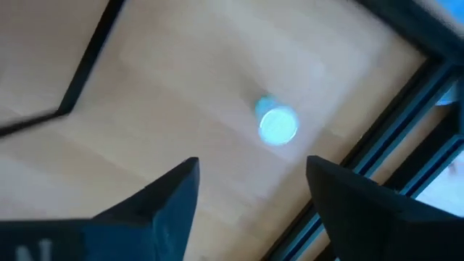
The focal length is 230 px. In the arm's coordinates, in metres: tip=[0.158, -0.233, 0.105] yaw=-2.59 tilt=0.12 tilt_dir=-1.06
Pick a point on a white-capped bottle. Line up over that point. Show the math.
White-capped bottle: at (278, 125)
Where the gripper would land: (241, 118)
Offset right in the image ≈ 0.021 m
Offset up in the image ≈ 0.009 m (as if seen from straight overhead; perspective puts the point's pixel below the landing spot)
Image right, in the arm's axes = (cos(yaw), sin(yaw)) = (cos(-2.59), sin(-2.59)) = (-0.852, -0.524)
Image up, in the arm's axes = (-sin(yaw), cos(yaw)) = (0.524, -0.852)
Move = offset right × image right + offset up × image up = 0.021 × (-0.852, -0.524) + 0.009 × (0.524, -0.852) = (-0.013, -0.019) m
Target = tip + move = (0.158, -0.233) + (-0.013, -0.019) = (0.145, -0.252) m
Distance to move = √((-0.013)² + (-0.019)²) = 0.023 m
Lined up before moving (within 0.02 m)? 0.023 ≥ 0.02, so no
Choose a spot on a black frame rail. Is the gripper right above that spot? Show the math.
Black frame rail: at (377, 151)
Where the gripper would land: (241, 118)
Offset right in the image ≈ 0.125 m
Offset up in the image ≈ -0.028 m
Image right, in the arm's axes = (cos(yaw), sin(yaw)) = (cos(-2.59), sin(-2.59)) = (-0.852, -0.524)
Image up, in the arm's axes = (-sin(yaw), cos(yaw)) = (0.524, -0.852)
Move = offset right × image right + offset up × image up = 0.125 × (-0.852, -0.524) + (-0.028) × (0.524, -0.852) = (-0.121, -0.042) m
Target = tip + move = (0.158, -0.233) + (-0.121, -0.042) = (0.037, -0.275) m
Distance to move = √((-0.121)² + (-0.042)²) = 0.128 m
Lined up (within 0.02 m)? 0.128 ≥ 0.02, so no
